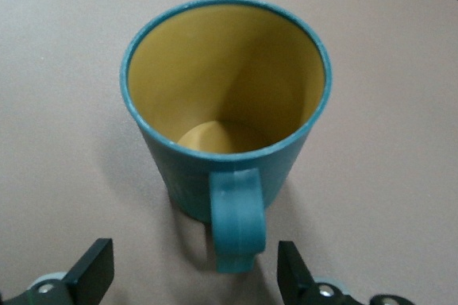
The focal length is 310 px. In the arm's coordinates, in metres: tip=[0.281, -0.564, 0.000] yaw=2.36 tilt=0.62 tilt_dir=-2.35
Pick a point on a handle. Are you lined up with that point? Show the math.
Handle: pixel (238, 219)
Going straight down, the gripper lands at: (197, 262)
Error right in the image ≈ 0.020 m
Error up in the image ≈ 0.000 m
Image right, in the arm's axes = (cos(yaw), sin(yaw)) = (cos(2.36), sin(2.36)) = (-0.710, 0.704)
Image up, in the arm's axes = (-sin(yaw), cos(yaw)) = (-0.704, -0.710)
Move = error right * image right + error up * image up = 0.020 * (-0.710, 0.704) + 0.000 * (-0.704, -0.710) = (-0.014, 0.014) m
Target = tip + move = (0.281, -0.564) + (-0.014, 0.014) = (0.267, -0.550) m
Length of the move = sqrt((-0.014)^2 + 0.014^2) = 0.01980 m
Lined up (within 0.02 m)? 0.01980 < 0.02, so yes
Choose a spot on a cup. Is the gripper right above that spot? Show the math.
Cup: pixel (225, 75)
Going straight down, the gripper lands at: (197, 262)
Error right in the image ≈ 0.019 m
Error up in the image ≈ 0.093 m
Image right, in the arm's axes = (cos(yaw), sin(yaw)) = (cos(2.36), sin(2.36)) = (-0.710, 0.704)
Image up, in the arm's axes = (-sin(yaw), cos(yaw)) = (-0.704, -0.710)
Move = error right * image right + error up * image up = 0.019 * (-0.710, 0.704) + 0.093 * (-0.704, -0.710) = (-0.079, -0.053) m
Target = tip + move = (0.281, -0.564) + (-0.079, -0.053) = (0.202, -0.617) m
Length of the move = sqrt((-0.079)^2 + (-0.053)^2) = 0.095 m
Lined up (within 0.02 m)? 0.095 >= 0.02, so no
